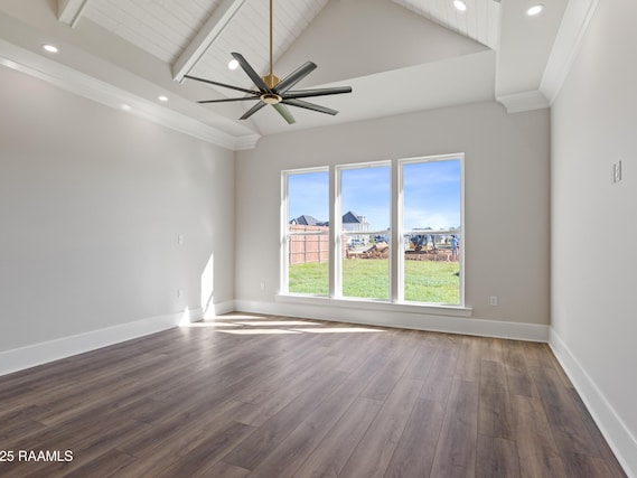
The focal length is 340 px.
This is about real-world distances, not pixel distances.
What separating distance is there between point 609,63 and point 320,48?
3033 millimetres

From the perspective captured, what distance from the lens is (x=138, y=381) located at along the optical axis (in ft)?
9.82

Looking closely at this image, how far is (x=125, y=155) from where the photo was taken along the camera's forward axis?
4215mm

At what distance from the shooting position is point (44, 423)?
232 cm

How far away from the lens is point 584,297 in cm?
257

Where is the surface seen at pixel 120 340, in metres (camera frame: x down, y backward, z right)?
(1.19, -4.10, -2.31)

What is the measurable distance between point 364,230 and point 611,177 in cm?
324

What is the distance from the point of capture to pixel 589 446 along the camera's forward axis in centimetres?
193

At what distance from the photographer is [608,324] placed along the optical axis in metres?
2.08

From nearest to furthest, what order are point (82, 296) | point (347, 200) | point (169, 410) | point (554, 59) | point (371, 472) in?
point (371, 472) → point (169, 410) → point (554, 59) → point (82, 296) → point (347, 200)

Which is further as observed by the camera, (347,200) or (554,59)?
(347,200)

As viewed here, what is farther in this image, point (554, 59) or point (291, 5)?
point (291, 5)

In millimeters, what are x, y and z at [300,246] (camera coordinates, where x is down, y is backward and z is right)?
(127, -5543, -281)

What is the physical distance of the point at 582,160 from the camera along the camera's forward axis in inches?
102

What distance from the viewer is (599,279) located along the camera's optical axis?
2244 mm

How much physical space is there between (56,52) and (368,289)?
433cm

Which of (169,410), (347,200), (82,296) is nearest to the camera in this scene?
(169,410)

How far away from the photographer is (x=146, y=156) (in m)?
4.46

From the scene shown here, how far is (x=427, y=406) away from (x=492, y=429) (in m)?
0.45

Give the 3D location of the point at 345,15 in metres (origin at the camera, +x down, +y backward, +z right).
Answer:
(-2.64, -4.03, 0.32)

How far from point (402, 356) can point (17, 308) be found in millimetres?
3668

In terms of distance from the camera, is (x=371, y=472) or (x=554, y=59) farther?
(x=554, y=59)

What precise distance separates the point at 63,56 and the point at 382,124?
11.8 feet
